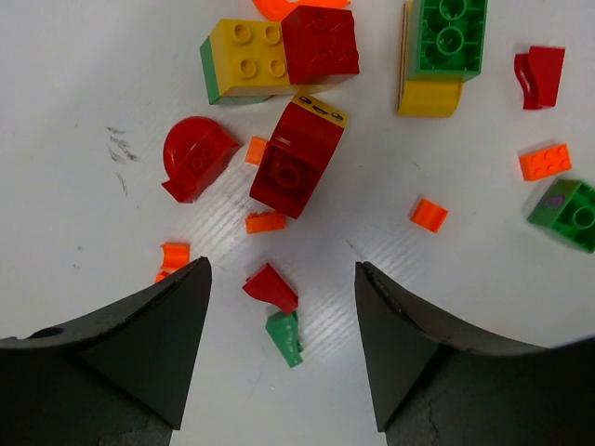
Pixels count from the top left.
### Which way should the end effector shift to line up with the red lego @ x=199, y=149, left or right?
left

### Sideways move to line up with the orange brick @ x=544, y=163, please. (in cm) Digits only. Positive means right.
+15.3

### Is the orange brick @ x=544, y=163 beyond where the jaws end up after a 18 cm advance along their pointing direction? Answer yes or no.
No.

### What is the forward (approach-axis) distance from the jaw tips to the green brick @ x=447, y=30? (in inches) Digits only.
4.1

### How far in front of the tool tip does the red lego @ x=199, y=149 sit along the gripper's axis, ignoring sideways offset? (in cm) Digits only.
8.4

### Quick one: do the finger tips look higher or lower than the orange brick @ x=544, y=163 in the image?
Lower.

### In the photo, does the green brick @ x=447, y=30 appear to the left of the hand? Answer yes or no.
No.

